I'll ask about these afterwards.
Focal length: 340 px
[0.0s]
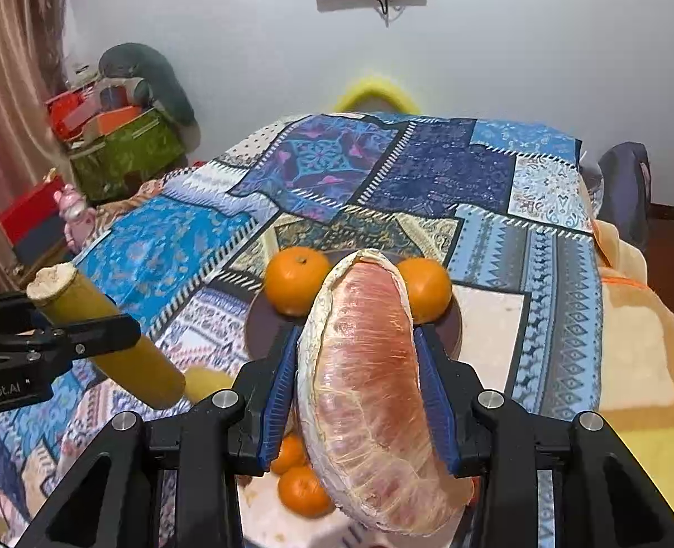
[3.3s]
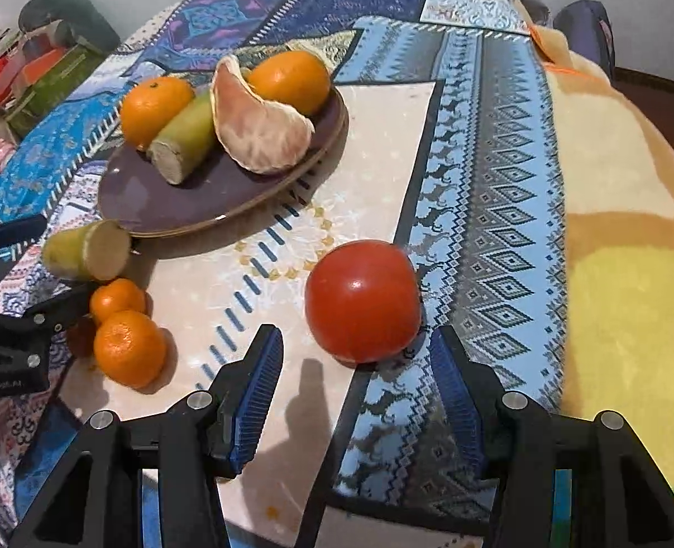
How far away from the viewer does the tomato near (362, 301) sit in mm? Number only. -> 119
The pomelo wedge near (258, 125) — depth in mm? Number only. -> 182
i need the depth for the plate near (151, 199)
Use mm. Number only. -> 217
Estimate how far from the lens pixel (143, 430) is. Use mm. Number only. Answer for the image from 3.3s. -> 67
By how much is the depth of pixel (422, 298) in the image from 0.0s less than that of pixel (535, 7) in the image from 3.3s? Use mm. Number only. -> 117
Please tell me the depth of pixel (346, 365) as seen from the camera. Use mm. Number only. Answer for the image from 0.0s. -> 103
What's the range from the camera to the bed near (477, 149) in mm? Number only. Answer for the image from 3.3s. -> 183
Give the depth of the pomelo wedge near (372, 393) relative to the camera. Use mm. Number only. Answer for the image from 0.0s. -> 101
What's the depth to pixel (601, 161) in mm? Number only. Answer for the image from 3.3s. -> 163
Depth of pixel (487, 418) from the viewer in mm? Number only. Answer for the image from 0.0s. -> 71
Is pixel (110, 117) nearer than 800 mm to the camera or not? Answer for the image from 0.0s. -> nope
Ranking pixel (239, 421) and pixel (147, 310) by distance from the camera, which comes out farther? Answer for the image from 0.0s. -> pixel (147, 310)
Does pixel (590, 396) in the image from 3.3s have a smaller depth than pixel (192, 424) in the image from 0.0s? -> nope
